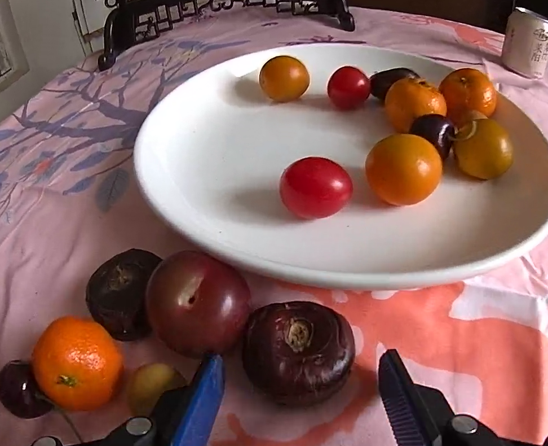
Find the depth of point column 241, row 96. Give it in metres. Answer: Around 0.26m.
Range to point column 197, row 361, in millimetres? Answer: Around 129mm.
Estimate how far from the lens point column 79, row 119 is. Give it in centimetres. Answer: Around 33cm.
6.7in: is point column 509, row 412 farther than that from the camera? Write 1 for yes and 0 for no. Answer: 0
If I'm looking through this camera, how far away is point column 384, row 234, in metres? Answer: Around 0.16m.
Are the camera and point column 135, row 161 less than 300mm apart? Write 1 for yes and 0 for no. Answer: 1
